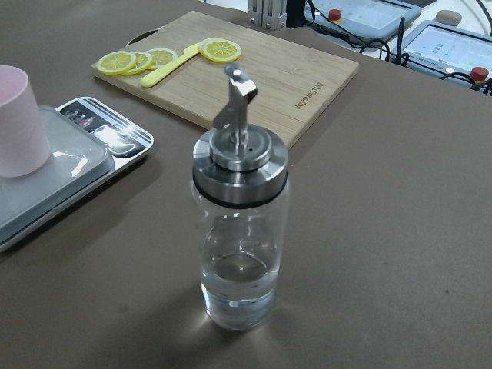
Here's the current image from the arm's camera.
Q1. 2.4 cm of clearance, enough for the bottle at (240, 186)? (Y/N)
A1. N.

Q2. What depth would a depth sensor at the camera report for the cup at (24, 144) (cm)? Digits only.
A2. 32.0

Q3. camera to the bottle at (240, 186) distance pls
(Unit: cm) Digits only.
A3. 17.4

